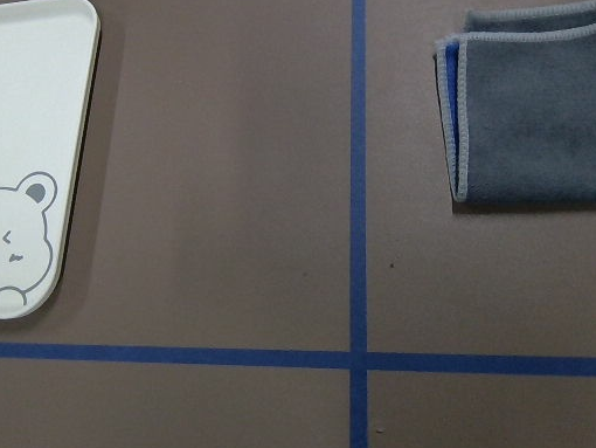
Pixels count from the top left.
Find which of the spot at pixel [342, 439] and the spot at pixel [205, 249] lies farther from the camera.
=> spot at pixel [205, 249]
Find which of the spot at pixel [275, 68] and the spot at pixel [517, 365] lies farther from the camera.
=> spot at pixel [275, 68]
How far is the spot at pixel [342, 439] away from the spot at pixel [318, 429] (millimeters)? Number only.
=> 15
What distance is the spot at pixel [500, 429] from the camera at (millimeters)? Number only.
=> 302
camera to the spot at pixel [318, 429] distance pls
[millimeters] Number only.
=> 318
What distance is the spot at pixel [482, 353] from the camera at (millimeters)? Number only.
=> 314
